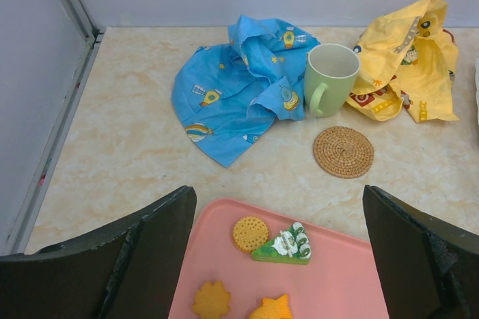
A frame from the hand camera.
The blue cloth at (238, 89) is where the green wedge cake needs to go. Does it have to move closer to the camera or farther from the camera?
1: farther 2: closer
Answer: 1
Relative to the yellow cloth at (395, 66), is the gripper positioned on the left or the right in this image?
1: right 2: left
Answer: 2
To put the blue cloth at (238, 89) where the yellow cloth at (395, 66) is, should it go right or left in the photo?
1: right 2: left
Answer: 1
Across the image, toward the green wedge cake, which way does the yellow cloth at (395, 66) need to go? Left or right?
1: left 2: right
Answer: 1
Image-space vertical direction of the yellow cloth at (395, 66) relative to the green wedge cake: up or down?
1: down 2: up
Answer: 2
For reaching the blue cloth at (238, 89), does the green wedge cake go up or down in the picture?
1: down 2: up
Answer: 2
